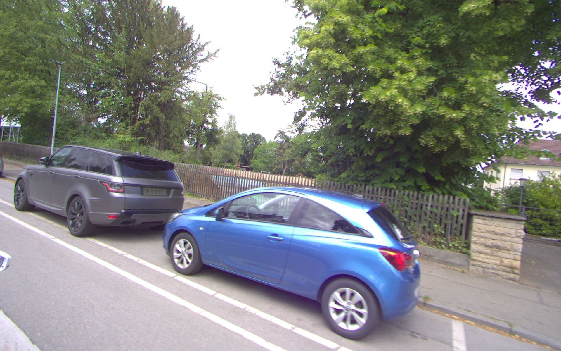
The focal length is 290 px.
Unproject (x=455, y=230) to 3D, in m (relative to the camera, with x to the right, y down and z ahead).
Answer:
(3.85, 1.00, 6.39)

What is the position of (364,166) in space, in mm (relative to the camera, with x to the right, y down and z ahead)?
(2240, -425, 7789)

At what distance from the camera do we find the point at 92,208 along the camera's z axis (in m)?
5.25

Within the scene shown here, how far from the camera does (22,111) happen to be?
60.4 ft

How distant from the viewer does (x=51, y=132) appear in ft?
62.8

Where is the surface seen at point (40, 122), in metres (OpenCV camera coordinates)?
(-15.99, -3.90, 19.14)

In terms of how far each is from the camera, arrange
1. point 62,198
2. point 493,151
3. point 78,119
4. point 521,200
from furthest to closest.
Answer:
point 78,119 → point 521,200 → point 493,151 → point 62,198

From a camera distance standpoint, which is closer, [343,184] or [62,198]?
[62,198]

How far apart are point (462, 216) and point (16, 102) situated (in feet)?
73.9

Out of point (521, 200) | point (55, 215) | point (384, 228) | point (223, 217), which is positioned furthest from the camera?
point (521, 200)

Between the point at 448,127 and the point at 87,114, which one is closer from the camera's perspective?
the point at 448,127

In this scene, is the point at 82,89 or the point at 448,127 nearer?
the point at 448,127

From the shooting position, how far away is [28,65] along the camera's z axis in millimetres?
17468

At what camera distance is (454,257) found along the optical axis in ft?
20.2

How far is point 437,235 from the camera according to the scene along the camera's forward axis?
6.52 metres

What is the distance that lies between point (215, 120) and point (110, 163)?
5199cm

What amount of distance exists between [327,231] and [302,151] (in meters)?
4.94

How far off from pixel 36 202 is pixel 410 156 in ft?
29.1

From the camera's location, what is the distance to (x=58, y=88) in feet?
61.6

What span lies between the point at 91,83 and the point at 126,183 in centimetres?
1861

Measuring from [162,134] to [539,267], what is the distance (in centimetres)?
2091

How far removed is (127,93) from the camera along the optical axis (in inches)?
793

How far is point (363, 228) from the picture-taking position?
319 cm
